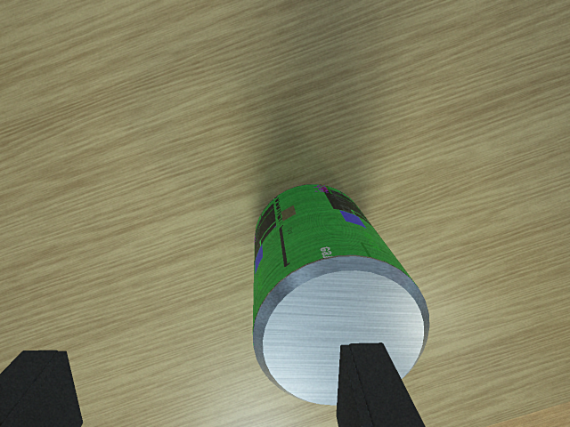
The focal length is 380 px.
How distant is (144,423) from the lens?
0.31 metres

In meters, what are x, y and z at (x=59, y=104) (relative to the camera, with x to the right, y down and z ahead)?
(-0.129, -0.063, 0.220)

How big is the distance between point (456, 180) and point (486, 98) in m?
0.05

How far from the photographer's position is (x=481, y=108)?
237 millimetres

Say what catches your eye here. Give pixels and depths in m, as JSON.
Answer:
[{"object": "can", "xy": [328, 293], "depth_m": 0.147}]

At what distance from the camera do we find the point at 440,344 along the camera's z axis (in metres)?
0.30

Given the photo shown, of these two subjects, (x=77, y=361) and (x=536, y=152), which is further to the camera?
(x=77, y=361)

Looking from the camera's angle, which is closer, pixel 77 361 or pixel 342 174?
pixel 342 174

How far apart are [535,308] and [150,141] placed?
0.30 m

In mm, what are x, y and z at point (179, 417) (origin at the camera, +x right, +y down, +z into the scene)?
(-84, 163, 306)

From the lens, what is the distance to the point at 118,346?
0.28m

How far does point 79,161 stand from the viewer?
0.23 m

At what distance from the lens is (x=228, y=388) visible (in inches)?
11.77

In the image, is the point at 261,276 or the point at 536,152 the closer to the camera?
the point at 261,276

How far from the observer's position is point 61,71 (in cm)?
21.4

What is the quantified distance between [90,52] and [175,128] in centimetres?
5.9

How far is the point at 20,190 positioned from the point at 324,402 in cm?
21.5

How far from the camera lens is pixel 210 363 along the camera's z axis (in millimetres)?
290
